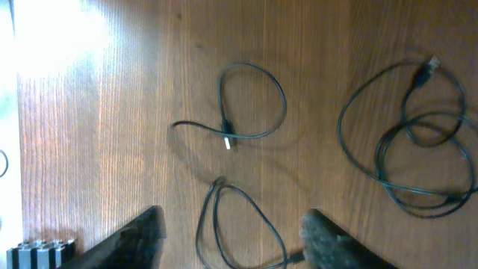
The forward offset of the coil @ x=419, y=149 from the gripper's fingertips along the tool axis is 6.9 inches.
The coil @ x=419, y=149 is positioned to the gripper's right.
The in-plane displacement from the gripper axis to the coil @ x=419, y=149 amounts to 8.3 inches right and 2.7 inches down.
